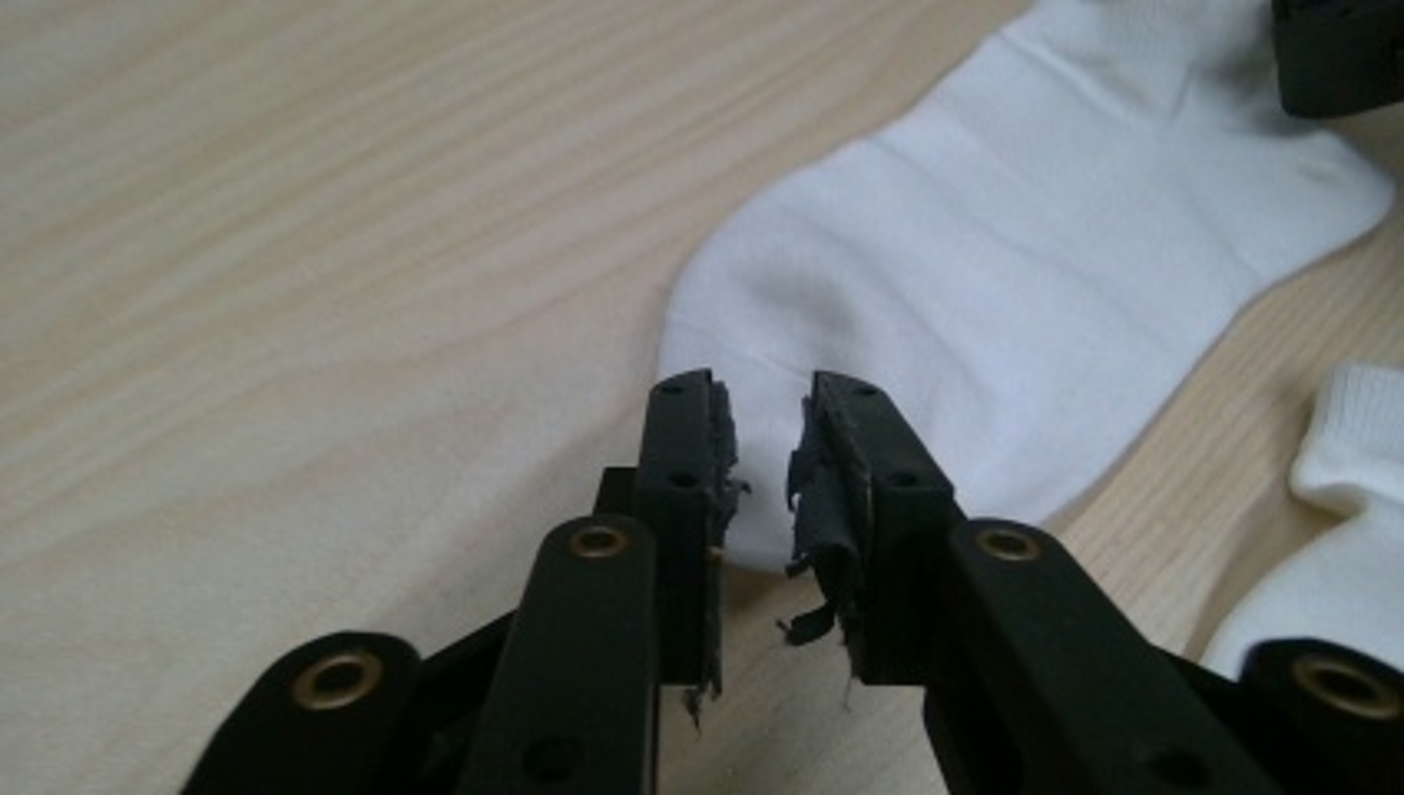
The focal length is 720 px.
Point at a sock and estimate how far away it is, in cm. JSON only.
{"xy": [1008, 263], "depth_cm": 14.9}
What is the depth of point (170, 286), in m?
0.128
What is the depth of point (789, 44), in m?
0.174
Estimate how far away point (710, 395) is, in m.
0.090
